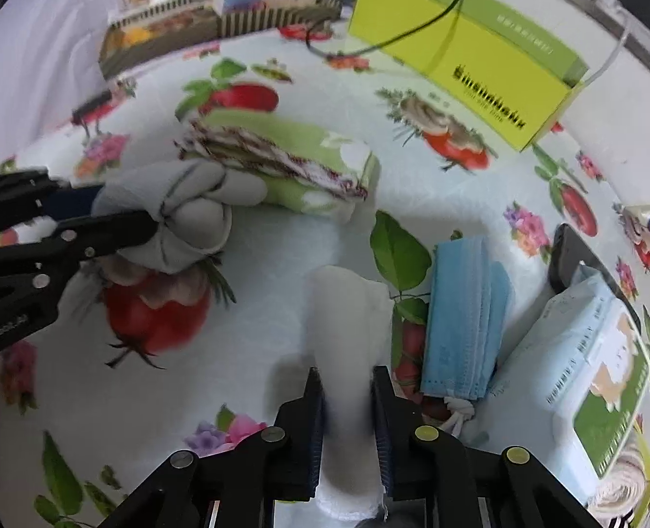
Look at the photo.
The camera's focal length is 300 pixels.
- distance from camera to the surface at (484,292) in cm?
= 13.3
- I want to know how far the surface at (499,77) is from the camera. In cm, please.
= 21.4
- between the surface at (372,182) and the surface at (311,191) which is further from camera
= surface at (372,182)
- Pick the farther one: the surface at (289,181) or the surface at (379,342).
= surface at (289,181)
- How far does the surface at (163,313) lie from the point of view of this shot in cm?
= 14.0
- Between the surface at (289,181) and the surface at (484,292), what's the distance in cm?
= 11.5
